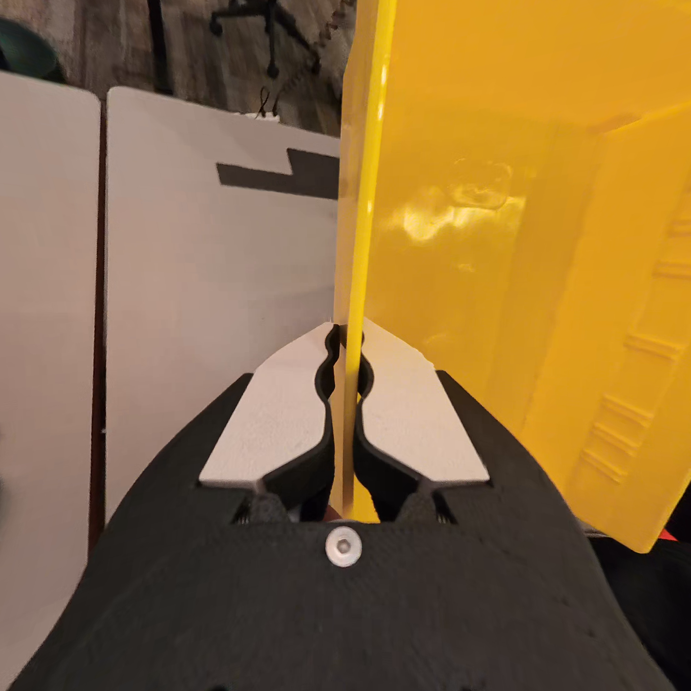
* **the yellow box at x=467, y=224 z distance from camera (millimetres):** 189
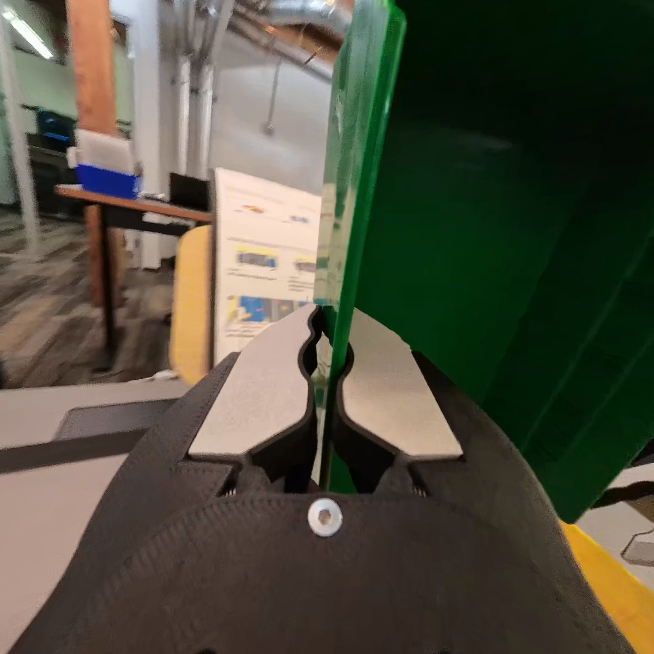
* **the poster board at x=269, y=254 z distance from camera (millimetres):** 419
